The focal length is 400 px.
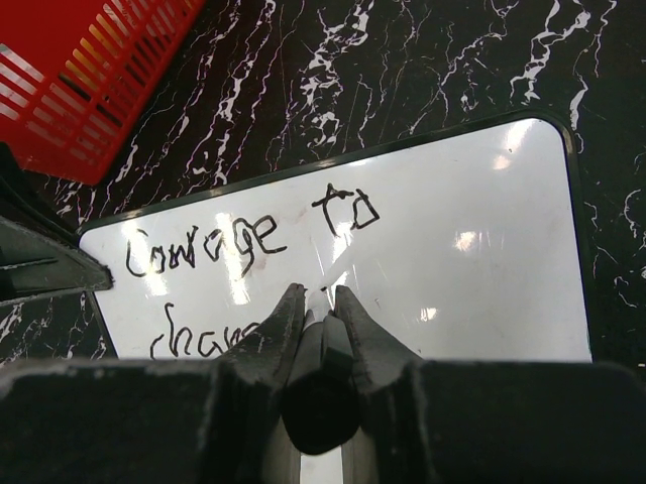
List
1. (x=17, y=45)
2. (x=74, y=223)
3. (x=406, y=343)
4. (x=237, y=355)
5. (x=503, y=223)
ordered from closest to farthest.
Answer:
(x=237, y=355) < (x=503, y=223) < (x=406, y=343) < (x=17, y=45) < (x=74, y=223)

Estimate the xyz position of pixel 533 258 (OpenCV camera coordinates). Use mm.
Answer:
(105, 6, 199)

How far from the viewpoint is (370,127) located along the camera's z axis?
0.390m

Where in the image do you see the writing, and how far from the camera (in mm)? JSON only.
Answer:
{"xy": [207, 247], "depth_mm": 237}

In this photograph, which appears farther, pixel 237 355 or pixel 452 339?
pixel 452 339

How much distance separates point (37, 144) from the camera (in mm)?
387

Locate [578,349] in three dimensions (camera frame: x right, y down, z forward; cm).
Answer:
(13.2, 5.4, 20.5)

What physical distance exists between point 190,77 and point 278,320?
47.7 centimetres

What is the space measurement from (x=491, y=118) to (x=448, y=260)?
0.241ft

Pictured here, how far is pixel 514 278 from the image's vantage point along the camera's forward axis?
203 mm

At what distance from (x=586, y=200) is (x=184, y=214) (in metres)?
0.296

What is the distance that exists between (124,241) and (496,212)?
219 mm

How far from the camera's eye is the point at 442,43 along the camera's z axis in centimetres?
40.4

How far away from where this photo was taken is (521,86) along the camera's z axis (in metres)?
0.359

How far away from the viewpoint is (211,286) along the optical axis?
0.242 metres

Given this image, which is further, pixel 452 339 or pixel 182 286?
pixel 182 286

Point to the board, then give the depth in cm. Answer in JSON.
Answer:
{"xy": [485, 252], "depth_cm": 20.3}

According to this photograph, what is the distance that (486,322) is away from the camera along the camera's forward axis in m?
0.211

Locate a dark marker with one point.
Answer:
(321, 353)

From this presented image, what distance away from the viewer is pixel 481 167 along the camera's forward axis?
0.640 ft
